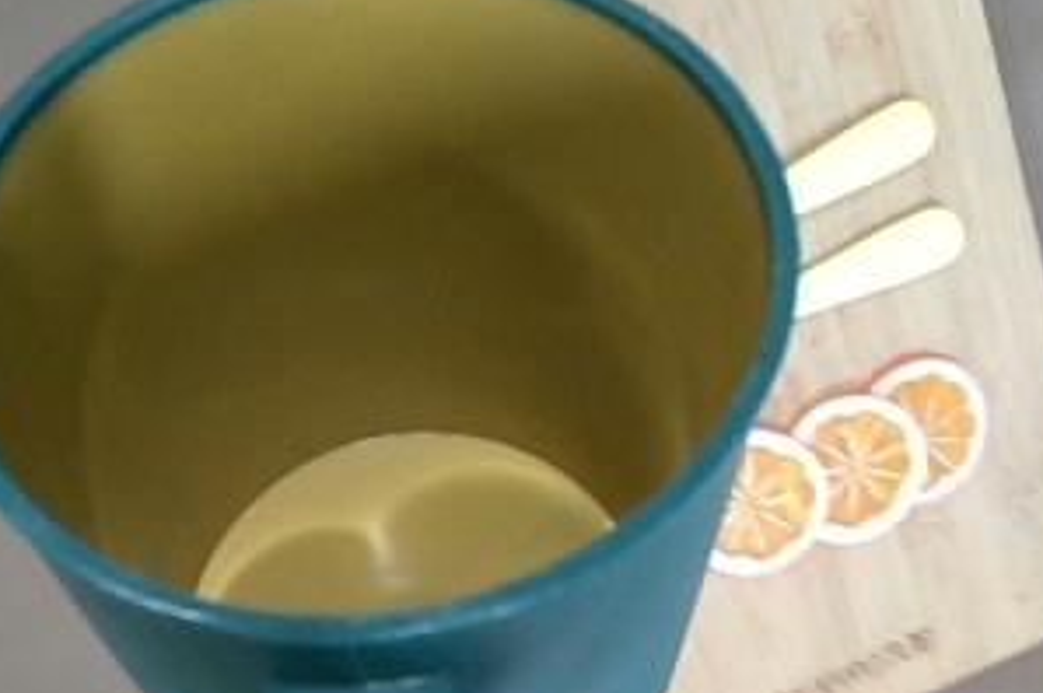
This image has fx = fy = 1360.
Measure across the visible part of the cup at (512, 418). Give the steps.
Actual size ≈ 7.0 cm
Edge pixels: (110, 647), (795, 257)
Size in pixels = √((795 - 110)² + (647 - 257)²) = 788 px
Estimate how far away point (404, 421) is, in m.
0.204
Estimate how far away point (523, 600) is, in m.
0.107
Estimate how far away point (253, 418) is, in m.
0.187
